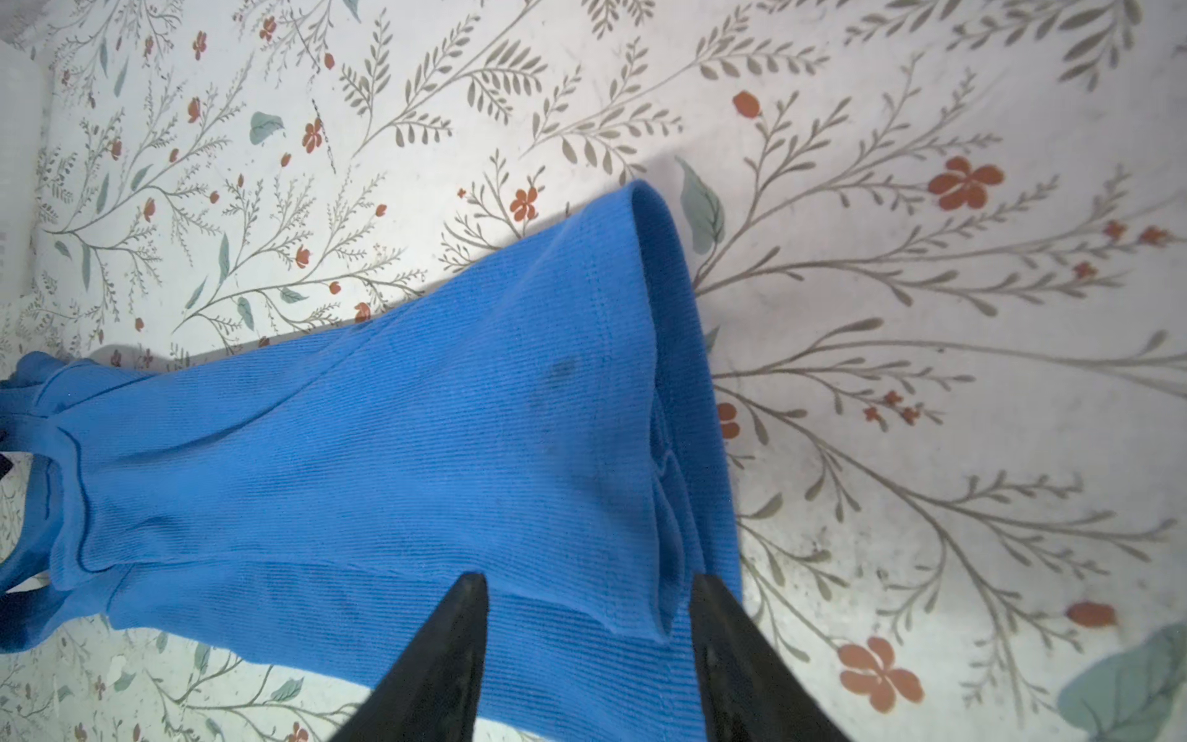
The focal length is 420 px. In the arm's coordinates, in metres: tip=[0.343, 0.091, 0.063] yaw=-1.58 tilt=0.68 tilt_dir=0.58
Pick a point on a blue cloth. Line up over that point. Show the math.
Blue cloth: pixel (269, 498)
Spot straight below the gripper: (648, 532)
Offset right in the picture ≈ -0.193 m
Offset up in the picture ≈ -0.005 m (measured in the arm's xy plane; from this camera angle, the point appears above the landing spot)
Picture right, in the arm's axes = (cos(yaw), sin(yaw)) = (cos(-1.58), sin(-1.58)) = (-0.009, -1.000)
Picture up, in the arm's axes = (-sin(yaw), cos(yaw)) = (1.000, -0.009)
Move = offset right × picture right + offset up × picture up = -0.193 × (-0.009, -1.000) + (-0.005) × (1.000, -0.009) = (-0.003, 0.193) m
Target = tip + move = (0.343, 0.091) + (-0.003, 0.193) = (0.340, 0.284) m
Distance to move = √((-0.003)² + 0.193²) = 0.193 m
Lined up before the move (within 0.02 m)? 0.193 ≥ 0.02, so no
